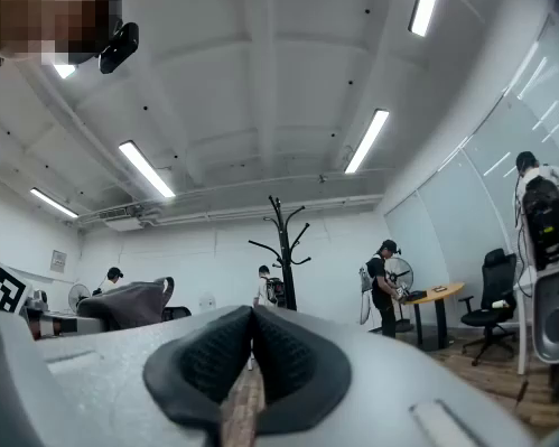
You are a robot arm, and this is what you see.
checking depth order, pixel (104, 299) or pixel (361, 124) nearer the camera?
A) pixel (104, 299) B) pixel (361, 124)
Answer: A) pixel (104, 299)
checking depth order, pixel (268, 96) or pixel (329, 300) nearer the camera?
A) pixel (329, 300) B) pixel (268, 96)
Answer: B) pixel (268, 96)
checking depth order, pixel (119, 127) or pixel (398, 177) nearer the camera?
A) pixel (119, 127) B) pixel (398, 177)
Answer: A) pixel (119, 127)
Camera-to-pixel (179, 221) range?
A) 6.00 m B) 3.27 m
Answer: B) 3.27 m
